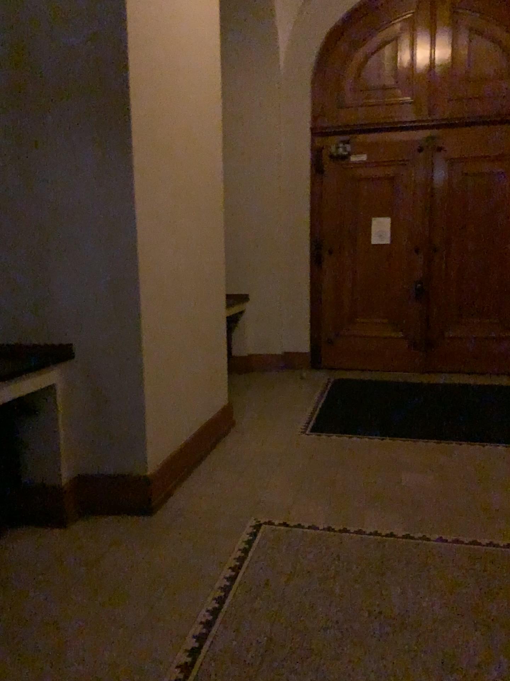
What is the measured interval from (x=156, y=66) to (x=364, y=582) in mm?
2848

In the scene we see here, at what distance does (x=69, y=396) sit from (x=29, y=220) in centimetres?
96

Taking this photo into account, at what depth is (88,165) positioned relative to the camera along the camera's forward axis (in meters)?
2.94

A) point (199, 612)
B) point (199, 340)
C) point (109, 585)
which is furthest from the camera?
point (199, 340)

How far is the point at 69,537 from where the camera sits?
9.32ft

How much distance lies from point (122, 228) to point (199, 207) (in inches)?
38.3

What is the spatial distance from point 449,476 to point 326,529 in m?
1.07

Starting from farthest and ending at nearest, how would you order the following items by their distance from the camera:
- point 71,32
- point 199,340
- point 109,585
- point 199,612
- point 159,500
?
point 199,340, point 159,500, point 71,32, point 109,585, point 199,612

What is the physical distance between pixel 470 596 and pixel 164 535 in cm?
145

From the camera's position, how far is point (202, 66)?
3.74 m

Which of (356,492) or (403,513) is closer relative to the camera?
(403,513)

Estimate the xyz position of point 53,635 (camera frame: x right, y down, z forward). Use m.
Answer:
(-0.75, 1.13, 2.11)

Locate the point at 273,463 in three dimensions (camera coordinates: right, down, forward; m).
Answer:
(0.13, 0.89, 3.86)

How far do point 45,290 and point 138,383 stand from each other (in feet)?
2.33

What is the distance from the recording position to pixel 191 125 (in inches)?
144

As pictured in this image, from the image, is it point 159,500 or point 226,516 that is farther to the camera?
point 159,500

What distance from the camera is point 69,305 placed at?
3.06 metres

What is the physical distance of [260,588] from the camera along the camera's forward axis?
239cm

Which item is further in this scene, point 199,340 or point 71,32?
point 199,340

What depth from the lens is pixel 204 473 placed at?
3689 millimetres

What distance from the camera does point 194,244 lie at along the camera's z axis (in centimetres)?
377

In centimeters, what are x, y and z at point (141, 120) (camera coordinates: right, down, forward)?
(-59, -111, 295)

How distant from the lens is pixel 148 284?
3.07 meters
